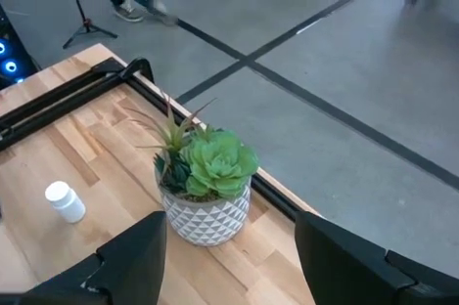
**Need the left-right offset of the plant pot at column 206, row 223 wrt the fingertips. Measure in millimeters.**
13 millimeters to the left

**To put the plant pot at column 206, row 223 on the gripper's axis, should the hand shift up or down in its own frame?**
down

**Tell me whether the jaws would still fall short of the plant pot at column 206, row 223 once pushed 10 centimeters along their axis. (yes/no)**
yes

